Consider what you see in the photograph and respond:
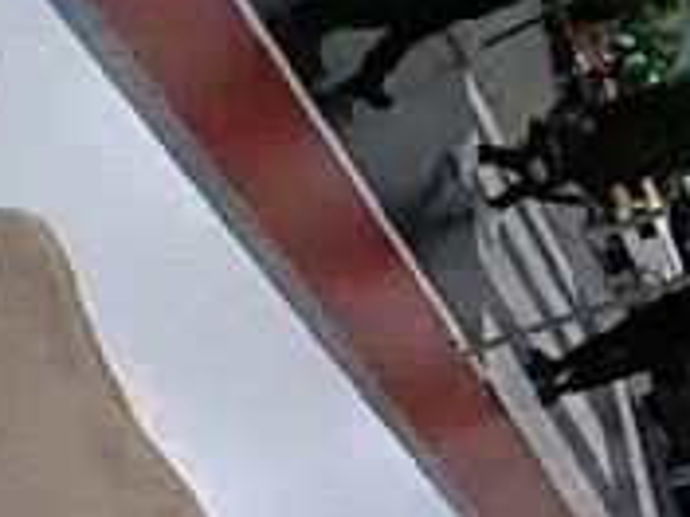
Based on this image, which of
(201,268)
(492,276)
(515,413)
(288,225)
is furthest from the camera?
(492,276)

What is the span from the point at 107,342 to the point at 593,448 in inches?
219.41

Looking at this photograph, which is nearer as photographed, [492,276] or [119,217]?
[119,217]

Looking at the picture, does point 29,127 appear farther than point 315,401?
No

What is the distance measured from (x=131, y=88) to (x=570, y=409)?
400.2 cm

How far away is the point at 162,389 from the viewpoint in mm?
454

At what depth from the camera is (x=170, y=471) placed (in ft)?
1.41

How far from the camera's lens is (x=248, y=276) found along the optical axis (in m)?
0.59

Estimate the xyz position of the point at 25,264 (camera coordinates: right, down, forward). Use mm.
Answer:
(-151, 3, 393)

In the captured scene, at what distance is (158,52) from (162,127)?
0.864 ft

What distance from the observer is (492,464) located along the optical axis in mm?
3623

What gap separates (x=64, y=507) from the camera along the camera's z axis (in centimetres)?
35.8

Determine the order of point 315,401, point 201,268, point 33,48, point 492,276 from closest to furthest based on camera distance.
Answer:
point 33,48
point 201,268
point 315,401
point 492,276

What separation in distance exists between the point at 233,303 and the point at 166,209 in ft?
0.25

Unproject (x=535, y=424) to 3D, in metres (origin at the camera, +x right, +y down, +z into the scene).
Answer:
(0.987, 0.877, 4.455)

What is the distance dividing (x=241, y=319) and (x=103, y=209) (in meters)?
0.13

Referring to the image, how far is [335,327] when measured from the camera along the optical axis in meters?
2.71

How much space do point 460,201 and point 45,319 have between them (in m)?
4.50

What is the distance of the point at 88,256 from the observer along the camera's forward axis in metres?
0.44

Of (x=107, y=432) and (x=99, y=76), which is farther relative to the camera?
(x=99, y=76)

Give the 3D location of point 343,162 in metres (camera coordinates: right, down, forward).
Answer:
(-0.013, -0.372, 3.360)

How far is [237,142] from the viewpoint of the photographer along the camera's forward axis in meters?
2.57

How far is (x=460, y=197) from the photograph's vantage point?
190.50 inches
